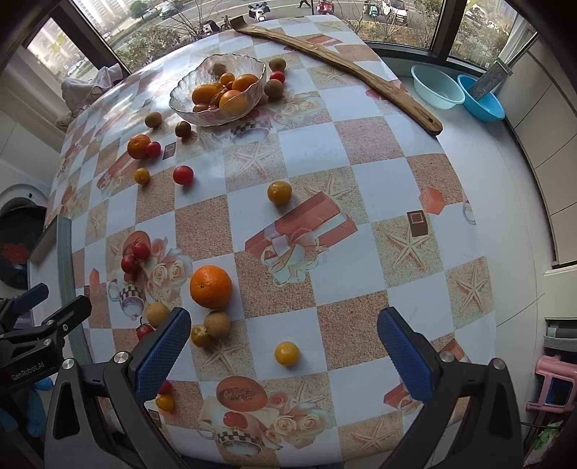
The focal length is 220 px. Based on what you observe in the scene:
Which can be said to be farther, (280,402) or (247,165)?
(247,165)

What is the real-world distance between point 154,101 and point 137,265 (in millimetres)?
301

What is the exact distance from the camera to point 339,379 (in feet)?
0.564

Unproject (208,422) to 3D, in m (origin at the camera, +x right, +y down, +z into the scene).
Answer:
(-0.081, 0.190, 0.173)

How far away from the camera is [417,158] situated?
0.200 m

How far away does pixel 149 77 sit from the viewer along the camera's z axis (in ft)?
1.026

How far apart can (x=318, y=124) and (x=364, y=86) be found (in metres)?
0.105

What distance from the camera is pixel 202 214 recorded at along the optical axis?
224 millimetres

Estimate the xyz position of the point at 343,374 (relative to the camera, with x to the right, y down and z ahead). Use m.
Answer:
(0.055, 0.117, 0.173)

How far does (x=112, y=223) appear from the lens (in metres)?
0.245

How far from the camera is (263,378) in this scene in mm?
182

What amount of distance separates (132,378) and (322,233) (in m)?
0.182

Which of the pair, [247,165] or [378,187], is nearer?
[378,187]

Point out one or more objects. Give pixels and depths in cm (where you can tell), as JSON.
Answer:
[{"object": "long wooden stick", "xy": [351, 66], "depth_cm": 22.6}, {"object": "red tomato", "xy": [153, 149], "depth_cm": 24.0}, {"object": "lone yellow tomato", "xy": [287, 354], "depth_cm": 17.0}, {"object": "glass bowl", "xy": [188, 105]}]

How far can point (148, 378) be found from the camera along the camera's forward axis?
0.062 meters

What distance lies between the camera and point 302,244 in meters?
0.203

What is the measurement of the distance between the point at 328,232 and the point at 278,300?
0.077m

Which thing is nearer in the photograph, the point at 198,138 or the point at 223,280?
the point at 223,280
